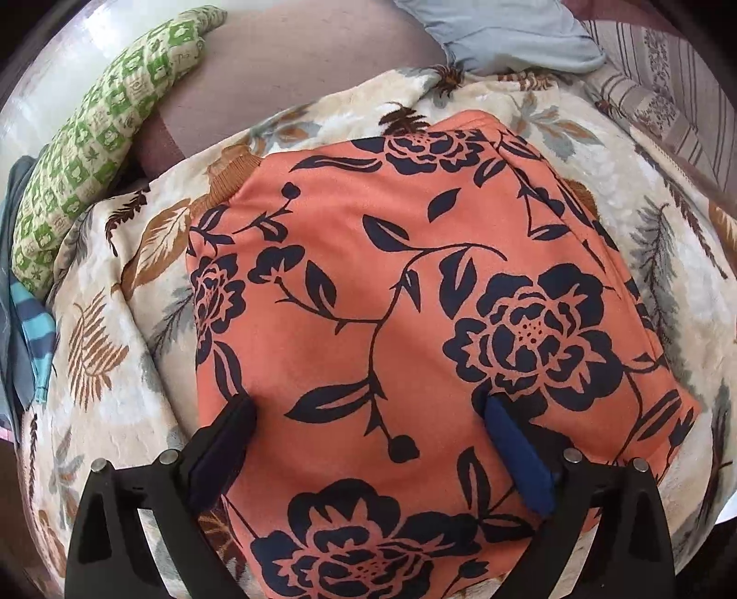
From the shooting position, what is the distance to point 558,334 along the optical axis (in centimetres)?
9.6

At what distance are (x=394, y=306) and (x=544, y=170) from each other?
110 millimetres

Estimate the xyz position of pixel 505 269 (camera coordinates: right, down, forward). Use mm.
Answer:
(61, -21, 113)

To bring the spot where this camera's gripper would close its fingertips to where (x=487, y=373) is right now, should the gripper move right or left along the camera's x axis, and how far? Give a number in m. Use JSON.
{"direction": "right", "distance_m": 0.047}

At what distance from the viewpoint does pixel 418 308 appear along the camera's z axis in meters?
0.115

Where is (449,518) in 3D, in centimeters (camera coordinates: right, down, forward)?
(2.9, 7.1, 7.9)

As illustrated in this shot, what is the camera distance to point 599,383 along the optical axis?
0.273 ft

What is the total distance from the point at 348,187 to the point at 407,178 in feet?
0.109

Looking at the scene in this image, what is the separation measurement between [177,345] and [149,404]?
52 millimetres

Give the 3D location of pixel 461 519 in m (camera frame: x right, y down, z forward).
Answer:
(0.033, 0.072, 0.078)

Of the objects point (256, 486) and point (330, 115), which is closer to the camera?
point (256, 486)

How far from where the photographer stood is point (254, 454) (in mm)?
93

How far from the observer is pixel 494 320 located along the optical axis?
0.108m

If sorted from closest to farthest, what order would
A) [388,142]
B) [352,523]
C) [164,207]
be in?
[352,523] < [388,142] < [164,207]

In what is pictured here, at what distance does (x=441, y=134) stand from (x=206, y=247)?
15.9 centimetres

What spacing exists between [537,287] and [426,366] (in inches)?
2.35

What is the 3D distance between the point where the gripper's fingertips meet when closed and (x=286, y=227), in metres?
0.094

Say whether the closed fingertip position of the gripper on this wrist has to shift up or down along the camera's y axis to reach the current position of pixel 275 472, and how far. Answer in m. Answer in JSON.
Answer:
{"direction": "down", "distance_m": 0.023}

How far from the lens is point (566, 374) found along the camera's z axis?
9.0 cm

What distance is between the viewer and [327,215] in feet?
0.472

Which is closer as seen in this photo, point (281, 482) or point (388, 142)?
point (281, 482)

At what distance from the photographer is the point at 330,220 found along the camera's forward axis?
14.2cm

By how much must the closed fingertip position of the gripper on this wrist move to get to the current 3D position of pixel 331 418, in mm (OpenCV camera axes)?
(-13, 2, -34)

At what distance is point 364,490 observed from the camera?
0.281 feet

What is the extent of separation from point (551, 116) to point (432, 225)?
316 mm

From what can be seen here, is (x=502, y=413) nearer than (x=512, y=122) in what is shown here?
Yes

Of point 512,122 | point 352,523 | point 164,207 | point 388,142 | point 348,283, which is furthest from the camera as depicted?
point 164,207
